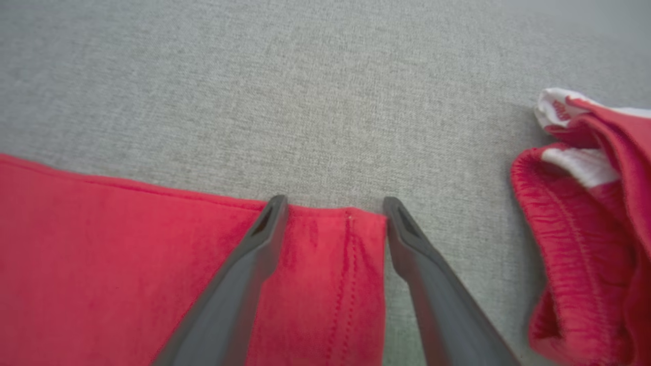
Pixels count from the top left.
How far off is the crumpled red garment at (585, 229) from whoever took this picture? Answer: about 9.3 cm
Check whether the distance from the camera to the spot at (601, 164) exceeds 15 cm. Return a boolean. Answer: false
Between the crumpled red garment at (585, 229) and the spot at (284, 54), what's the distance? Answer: about 15.3 cm
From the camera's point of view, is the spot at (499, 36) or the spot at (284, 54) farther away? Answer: the spot at (499, 36)
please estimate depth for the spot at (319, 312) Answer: about 8.9 cm
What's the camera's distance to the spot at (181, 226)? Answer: about 9.5 cm
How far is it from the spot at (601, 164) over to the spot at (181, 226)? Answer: about 16.1 cm
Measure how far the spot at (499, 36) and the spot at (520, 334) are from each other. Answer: about 17.2 cm
